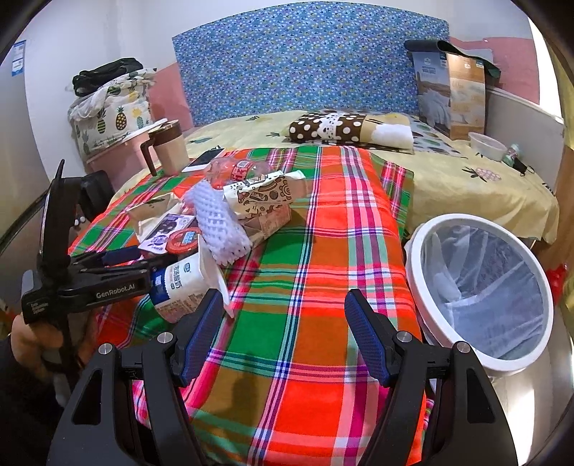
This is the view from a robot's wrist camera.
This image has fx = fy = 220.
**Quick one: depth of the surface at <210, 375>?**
Roughly 14 centimetres.

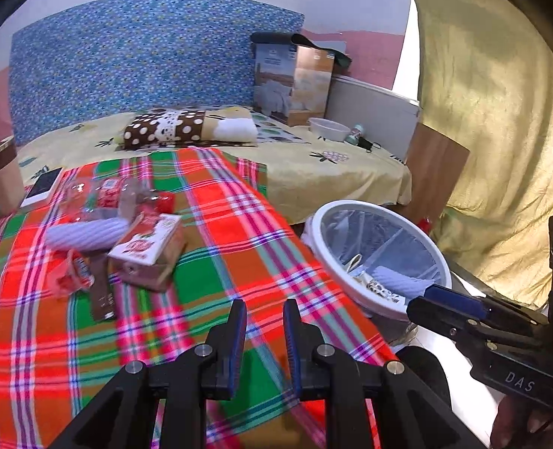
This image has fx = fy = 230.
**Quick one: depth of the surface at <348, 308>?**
Roughly 21 centimetres.

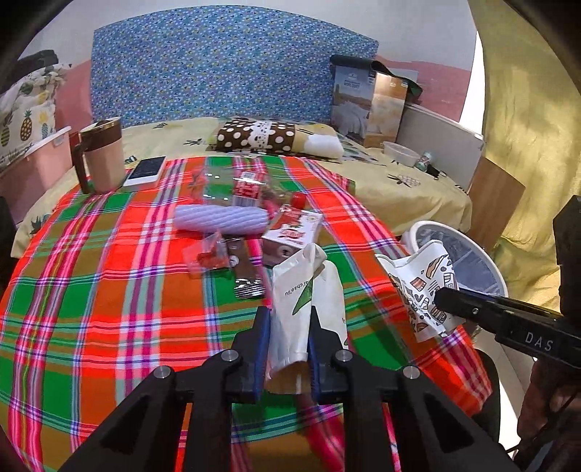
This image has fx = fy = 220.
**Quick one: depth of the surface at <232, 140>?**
Roughly 70 centimetres.

